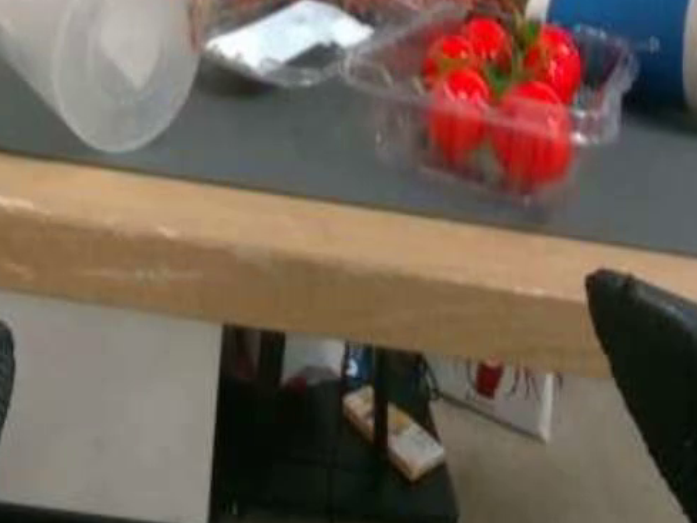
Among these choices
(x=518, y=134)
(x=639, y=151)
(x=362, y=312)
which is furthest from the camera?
(x=639, y=151)

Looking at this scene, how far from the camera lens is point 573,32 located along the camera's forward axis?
0.409 metres

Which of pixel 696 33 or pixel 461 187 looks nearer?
pixel 461 187

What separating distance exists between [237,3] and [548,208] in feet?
0.649

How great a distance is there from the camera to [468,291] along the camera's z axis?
22.1 centimetres

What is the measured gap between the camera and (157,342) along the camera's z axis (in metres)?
0.946

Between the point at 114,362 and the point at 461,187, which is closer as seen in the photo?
the point at 461,187

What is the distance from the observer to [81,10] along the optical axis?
21.0cm

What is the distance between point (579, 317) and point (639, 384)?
0.120 metres

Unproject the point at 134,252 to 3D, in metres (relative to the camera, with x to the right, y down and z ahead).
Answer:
(-0.065, -0.002, 0.204)

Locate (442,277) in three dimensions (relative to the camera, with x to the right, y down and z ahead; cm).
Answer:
(2.7, 0.4, 22.0)

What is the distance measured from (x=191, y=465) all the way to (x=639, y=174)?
2.702 feet

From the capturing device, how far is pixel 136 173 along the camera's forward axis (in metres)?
0.230

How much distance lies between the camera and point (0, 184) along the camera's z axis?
0.670ft

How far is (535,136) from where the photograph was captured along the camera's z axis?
0.255 metres

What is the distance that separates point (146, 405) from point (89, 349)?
0.104 meters

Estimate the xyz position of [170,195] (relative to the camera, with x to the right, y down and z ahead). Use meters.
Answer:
(-0.059, -0.016, 0.222)

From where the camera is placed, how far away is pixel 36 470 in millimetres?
990

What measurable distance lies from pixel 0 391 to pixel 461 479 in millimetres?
1328

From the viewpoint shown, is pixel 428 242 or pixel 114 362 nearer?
pixel 428 242

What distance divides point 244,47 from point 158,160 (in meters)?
0.089

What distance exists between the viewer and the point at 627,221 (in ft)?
0.933

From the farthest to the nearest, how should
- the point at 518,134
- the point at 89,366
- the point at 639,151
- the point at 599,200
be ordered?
the point at 89,366, the point at 639,151, the point at 599,200, the point at 518,134
